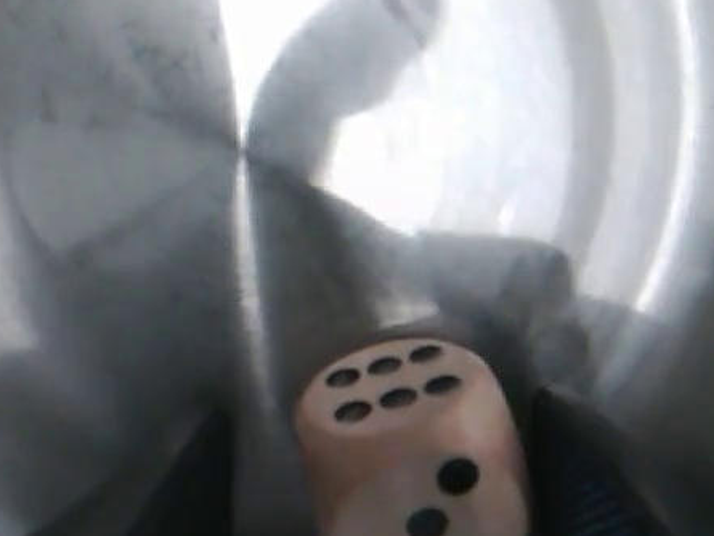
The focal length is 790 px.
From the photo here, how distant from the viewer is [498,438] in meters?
0.106

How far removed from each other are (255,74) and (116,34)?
0.067 ft

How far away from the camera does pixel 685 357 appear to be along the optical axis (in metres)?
0.128

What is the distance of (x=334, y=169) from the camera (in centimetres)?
12.3

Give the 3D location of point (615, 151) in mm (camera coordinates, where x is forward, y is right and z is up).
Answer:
(128, 41, 19)

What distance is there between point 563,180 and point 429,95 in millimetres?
26

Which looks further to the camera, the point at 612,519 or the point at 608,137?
the point at 608,137

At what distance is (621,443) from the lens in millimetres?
96

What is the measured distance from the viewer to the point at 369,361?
0.121 meters

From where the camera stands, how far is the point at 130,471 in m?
0.093

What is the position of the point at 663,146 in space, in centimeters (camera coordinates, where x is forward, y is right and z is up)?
(12.8, 4.9, 1.9)

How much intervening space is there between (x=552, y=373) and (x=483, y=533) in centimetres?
3.8

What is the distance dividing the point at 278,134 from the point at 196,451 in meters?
0.049

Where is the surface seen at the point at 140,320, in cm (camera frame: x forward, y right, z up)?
(12.4, -3.4, -0.8)

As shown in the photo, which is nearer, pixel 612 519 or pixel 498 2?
pixel 612 519

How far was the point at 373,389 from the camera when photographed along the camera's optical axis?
0.375 feet

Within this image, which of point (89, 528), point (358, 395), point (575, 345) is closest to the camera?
point (89, 528)

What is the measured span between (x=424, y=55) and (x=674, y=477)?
6.9cm

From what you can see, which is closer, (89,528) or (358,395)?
(89,528)

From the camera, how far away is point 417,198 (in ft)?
0.413

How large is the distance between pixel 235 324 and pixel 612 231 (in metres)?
0.063

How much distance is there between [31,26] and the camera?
11.2 centimetres

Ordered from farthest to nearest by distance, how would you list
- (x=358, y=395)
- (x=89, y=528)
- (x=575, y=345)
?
1. (x=575, y=345)
2. (x=358, y=395)
3. (x=89, y=528)
